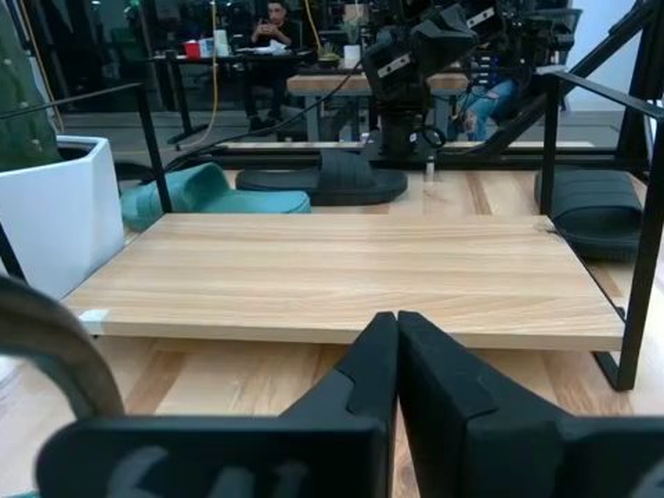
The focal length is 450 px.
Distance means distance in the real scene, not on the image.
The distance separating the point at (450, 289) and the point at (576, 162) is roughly 51.1cm.
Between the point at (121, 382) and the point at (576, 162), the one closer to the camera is the point at (121, 382).
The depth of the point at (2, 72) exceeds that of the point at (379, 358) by 27.7cm.
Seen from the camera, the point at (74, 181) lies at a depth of 36.9cm.
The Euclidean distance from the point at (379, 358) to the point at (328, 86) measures 218.4cm.
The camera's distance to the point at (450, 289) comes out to 33.7cm.
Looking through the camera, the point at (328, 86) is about 211.5cm away.
